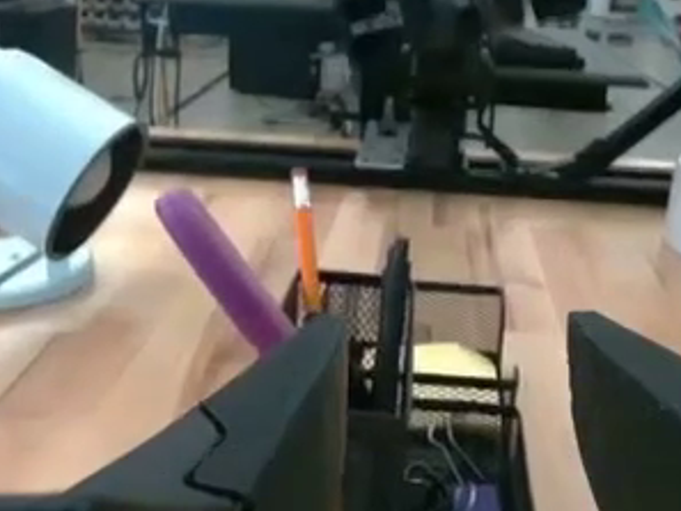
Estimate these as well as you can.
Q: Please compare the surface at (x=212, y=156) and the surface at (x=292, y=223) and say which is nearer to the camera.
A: The surface at (x=292, y=223).
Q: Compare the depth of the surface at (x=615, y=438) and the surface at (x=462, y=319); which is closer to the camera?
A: The surface at (x=615, y=438).
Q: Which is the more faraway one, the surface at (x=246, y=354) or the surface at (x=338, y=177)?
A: The surface at (x=338, y=177).
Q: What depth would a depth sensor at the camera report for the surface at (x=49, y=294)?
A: 18.1 inches.
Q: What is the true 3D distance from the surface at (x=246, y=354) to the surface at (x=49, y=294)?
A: 5.3 inches.
